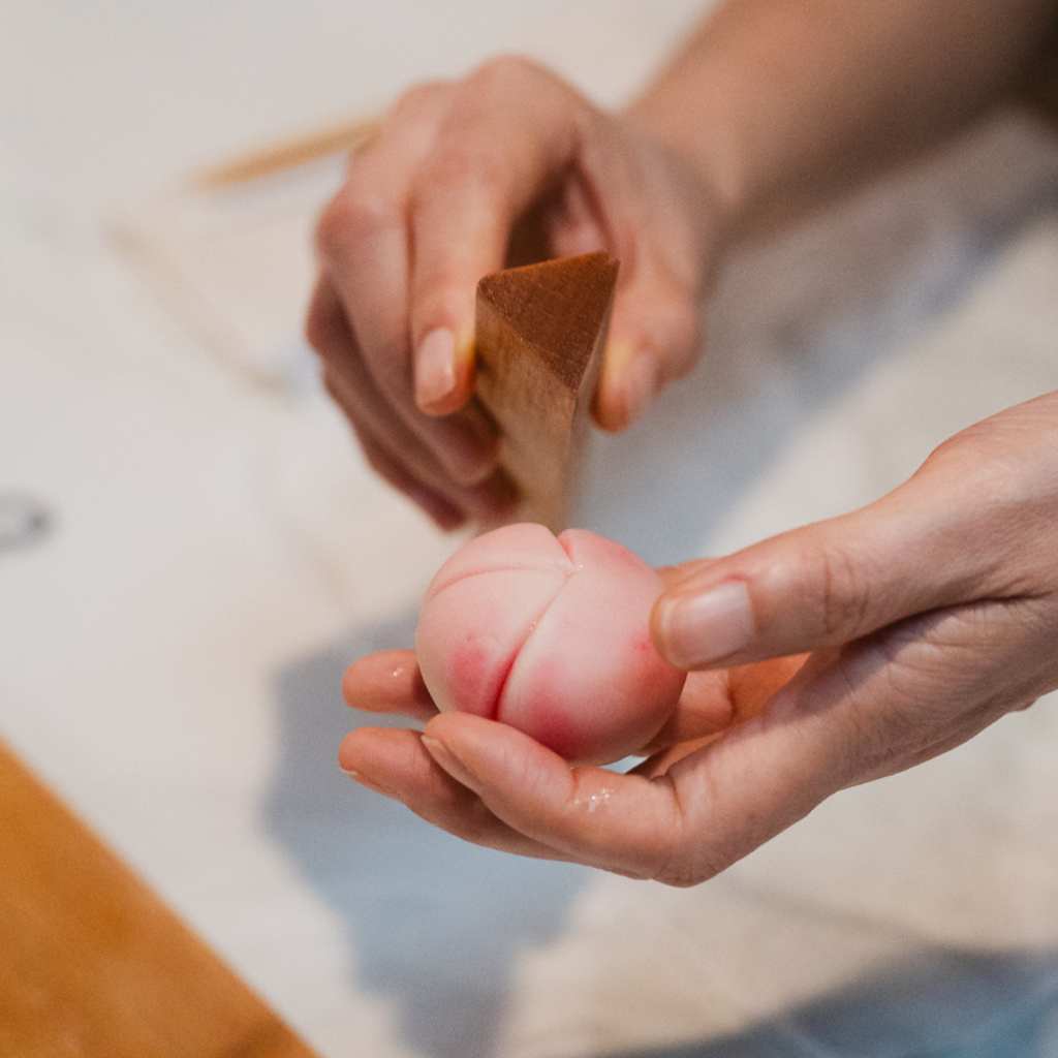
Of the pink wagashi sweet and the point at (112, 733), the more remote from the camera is the point at (112, 733).
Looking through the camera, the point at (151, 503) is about 53 cm away.
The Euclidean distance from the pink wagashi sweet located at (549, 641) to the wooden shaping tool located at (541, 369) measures 5 cm.
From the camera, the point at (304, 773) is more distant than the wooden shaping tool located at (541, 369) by 10 cm.
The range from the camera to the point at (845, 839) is 46 cm.
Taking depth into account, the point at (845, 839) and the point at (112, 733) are 18 cm apart.
